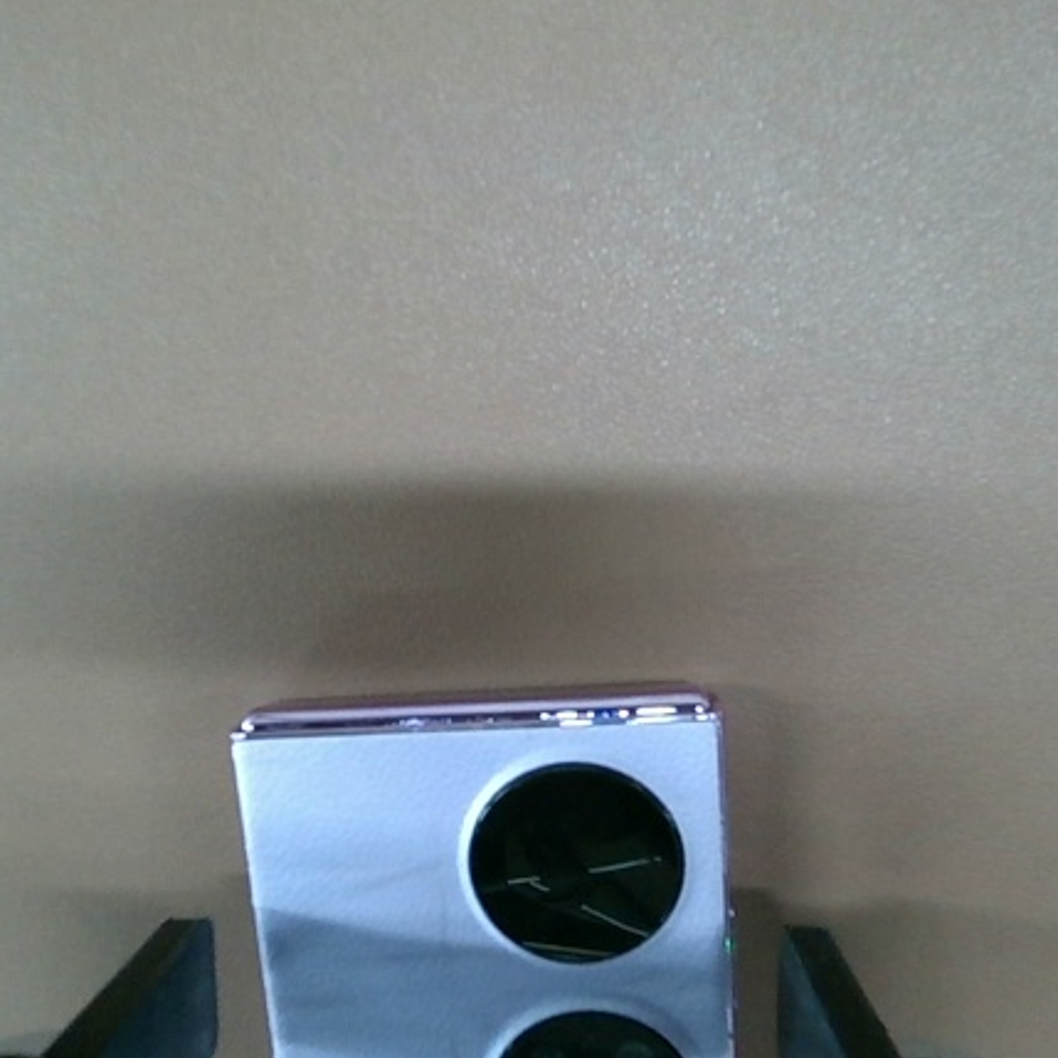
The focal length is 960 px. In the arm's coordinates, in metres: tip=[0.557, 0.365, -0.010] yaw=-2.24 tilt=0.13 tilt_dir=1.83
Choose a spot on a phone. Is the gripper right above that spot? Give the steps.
Phone: pixel (482, 948)
Where the gripper would land: (500, 946)
Error right in the image ≈ 0.001 m
Error up in the image ≈ 0.011 m
Image right, in the arm's axes = (cos(yaw), sin(yaw)) = (cos(-2.24), sin(-2.24)) = (-0.620, -0.784)
Image up, in the arm's axes = (-sin(yaw), cos(yaw)) = (0.784, -0.620)
Move = error right × image right + error up × image up = 0.001 × (-0.620, -0.784) + 0.011 × (0.784, -0.620) = (0.008, -0.008) m
Target = tip + move = (0.557, 0.365) + (0.008, -0.008) = (0.565, 0.357) m
Length of the move = √(0.008² + (-0.008)²) = 0.011 m
Lined up (within 0.02 m)? 0.011 < 0.02, so yes
